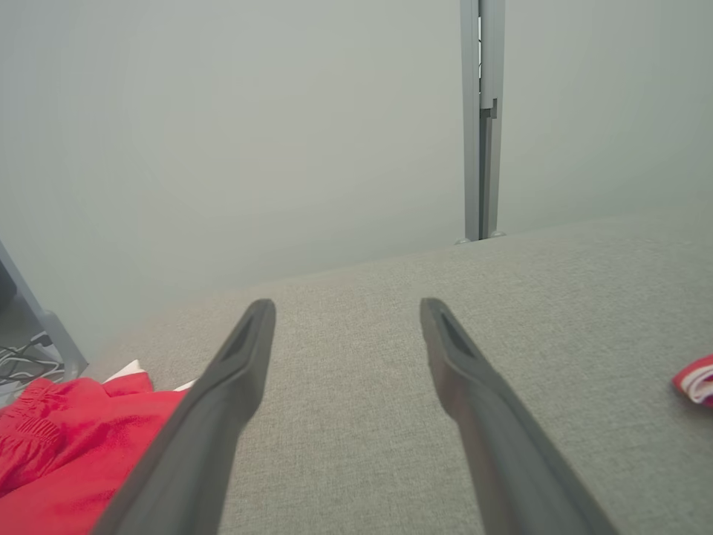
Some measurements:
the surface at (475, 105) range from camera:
26.2 inches
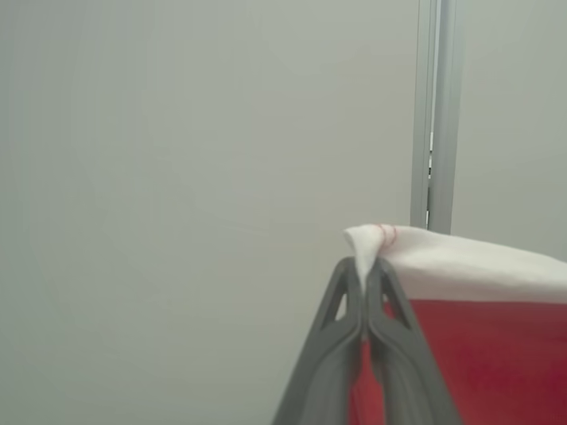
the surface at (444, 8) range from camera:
21.5 inches
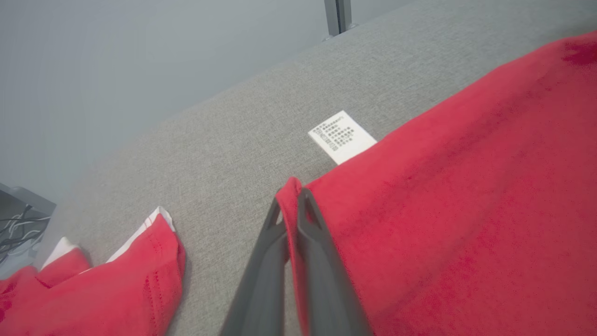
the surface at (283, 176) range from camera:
6.9 inches
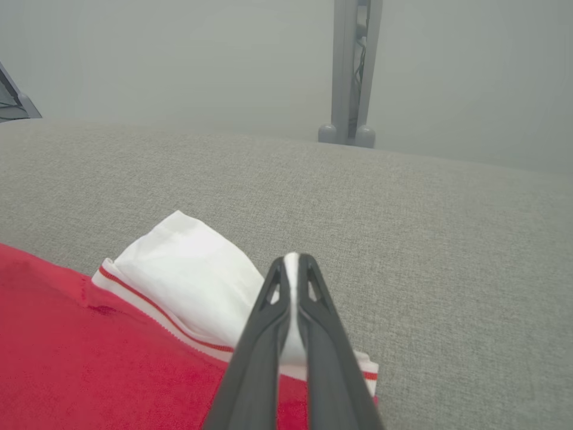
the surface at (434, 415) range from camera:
5.7 inches
